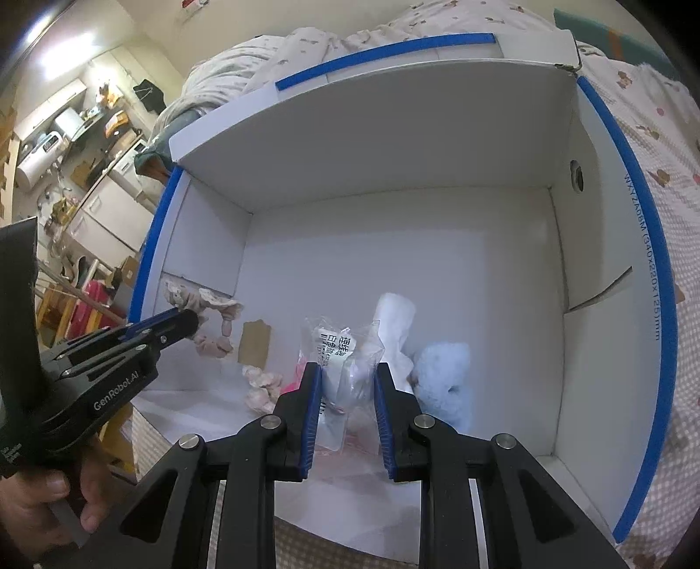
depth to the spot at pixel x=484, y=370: 168 mm
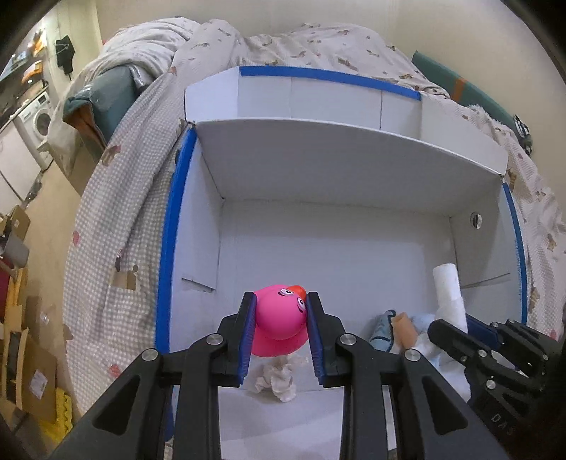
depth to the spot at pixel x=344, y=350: 73 mm
